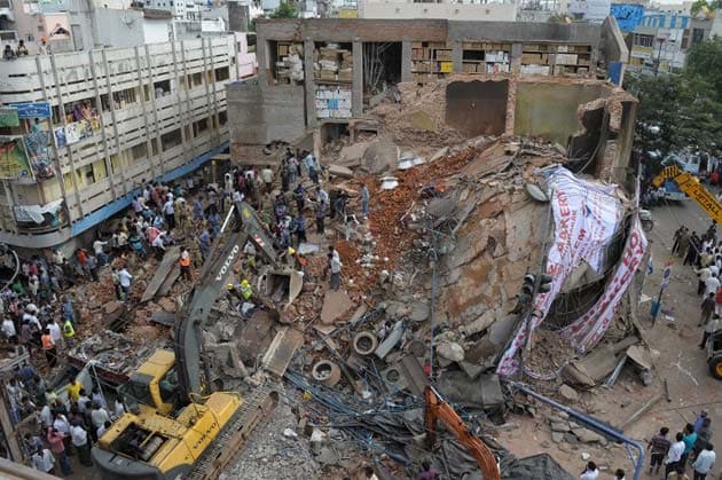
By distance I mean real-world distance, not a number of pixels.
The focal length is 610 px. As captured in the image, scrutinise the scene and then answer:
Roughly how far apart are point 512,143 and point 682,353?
27.3 ft

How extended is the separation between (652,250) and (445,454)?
13.6m

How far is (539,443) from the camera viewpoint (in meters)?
11.9

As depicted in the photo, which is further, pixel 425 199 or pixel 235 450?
pixel 425 199

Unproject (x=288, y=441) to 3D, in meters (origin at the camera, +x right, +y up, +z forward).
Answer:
(-1.39, -3.86, 11.59)

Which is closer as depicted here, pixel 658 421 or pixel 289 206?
pixel 658 421

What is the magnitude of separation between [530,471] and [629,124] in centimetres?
1301

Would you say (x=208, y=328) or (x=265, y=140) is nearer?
(x=208, y=328)

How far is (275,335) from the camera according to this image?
1430cm

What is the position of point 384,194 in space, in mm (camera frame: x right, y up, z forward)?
(755, 1472, 19484)

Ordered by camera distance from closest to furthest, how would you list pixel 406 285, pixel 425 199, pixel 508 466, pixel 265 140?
1. pixel 508 466
2. pixel 406 285
3. pixel 425 199
4. pixel 265 140

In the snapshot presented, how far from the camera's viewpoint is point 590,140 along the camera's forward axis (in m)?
20.5

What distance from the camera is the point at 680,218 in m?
24.3

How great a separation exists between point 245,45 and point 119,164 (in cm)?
1702

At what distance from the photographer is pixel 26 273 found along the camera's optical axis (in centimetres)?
1853

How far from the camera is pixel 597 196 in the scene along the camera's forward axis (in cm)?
1448

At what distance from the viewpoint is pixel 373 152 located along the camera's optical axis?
22.3 metres

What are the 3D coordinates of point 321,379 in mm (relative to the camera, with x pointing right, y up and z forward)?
(-871, -3081, 13367)

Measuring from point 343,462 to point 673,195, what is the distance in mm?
20244

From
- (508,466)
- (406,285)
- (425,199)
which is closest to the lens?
(508,466)

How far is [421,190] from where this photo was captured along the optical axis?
745 inches

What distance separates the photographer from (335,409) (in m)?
12.7

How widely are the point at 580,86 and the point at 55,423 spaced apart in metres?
18.7
